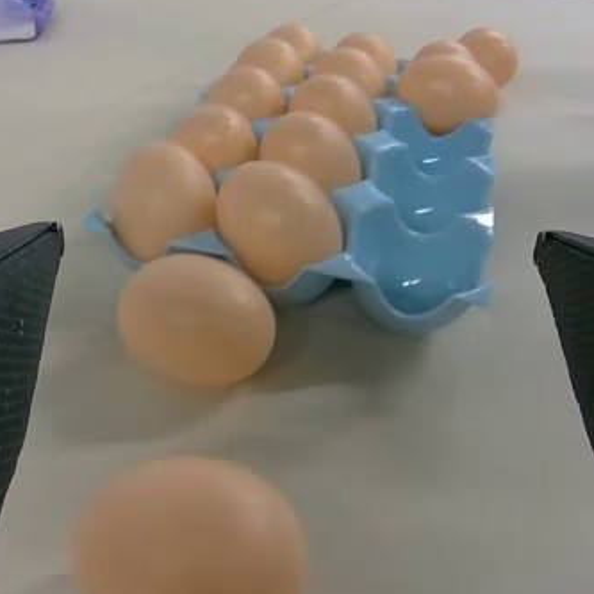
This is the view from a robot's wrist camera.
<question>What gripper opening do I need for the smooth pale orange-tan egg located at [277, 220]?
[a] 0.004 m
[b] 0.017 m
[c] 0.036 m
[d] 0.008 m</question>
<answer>c</answer>
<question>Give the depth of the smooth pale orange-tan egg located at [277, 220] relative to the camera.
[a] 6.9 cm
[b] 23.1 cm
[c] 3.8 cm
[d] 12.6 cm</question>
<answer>b</answer>
